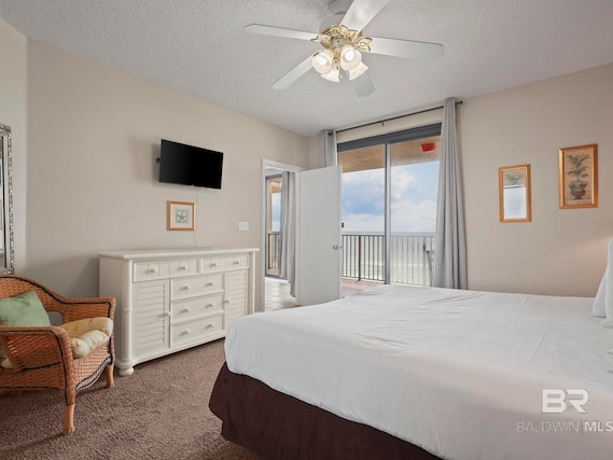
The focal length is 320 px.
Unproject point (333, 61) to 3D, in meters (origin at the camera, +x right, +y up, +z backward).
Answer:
(0.18, 1.13, -2.14)

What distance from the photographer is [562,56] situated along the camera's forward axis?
8.96ft

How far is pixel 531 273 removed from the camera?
3.25 m

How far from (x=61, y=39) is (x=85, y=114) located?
0.56m

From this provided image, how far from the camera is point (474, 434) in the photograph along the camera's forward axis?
3.04 feet

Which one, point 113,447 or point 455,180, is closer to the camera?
point 113,447

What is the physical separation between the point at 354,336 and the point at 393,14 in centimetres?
215

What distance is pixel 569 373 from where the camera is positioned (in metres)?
1.05

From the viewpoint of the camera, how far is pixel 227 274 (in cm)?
328

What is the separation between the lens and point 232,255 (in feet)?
10.9

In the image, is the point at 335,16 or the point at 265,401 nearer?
the point at 265,401

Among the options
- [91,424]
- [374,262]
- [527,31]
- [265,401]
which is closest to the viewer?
[265,401]

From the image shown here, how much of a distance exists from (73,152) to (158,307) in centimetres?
150

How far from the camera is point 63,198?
103 inches

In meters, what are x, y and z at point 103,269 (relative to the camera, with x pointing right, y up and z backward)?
(-1.74, -0.34, -2.71)

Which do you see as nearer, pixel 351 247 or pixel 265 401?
pixel 265 401

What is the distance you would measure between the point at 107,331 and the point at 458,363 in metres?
2.13

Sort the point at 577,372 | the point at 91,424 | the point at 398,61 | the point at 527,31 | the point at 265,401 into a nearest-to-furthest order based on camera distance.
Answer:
the point at 577,372 < the point at 265,401 < the point at 91,424 < the point at 527,31 < the point at 398,61

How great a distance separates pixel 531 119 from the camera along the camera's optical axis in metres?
3.25

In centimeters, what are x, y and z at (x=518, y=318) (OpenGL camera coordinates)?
(116, -48, -174)

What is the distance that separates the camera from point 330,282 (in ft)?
14.5

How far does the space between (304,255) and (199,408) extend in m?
2.92

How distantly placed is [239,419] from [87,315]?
1515 mm
